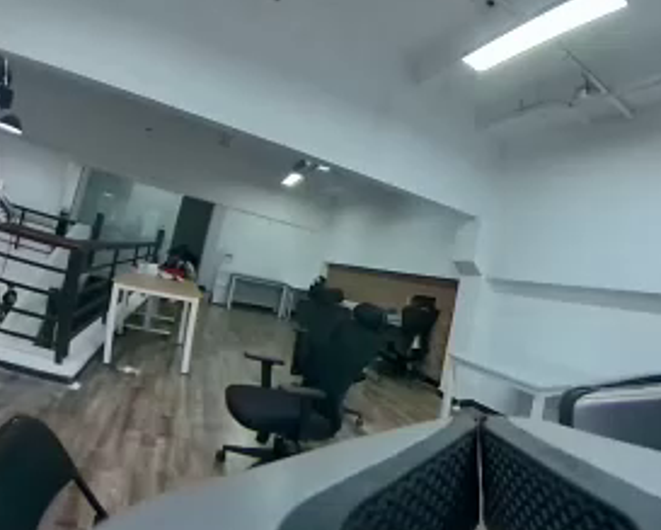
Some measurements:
nearer of the point at (192,434) and the point at (386,407) ... the point at (192,434)
nearer of the point at (570,364) and the point at (354,32) ... the point at (570,364)
nearer of the point at (599,354) and the point at (497,127) ... the point at (599,354)
the point at (148,412) depth ... 2.6 metres
the point at (599,354) distance from the point at (386,407) ... 2.1 metres
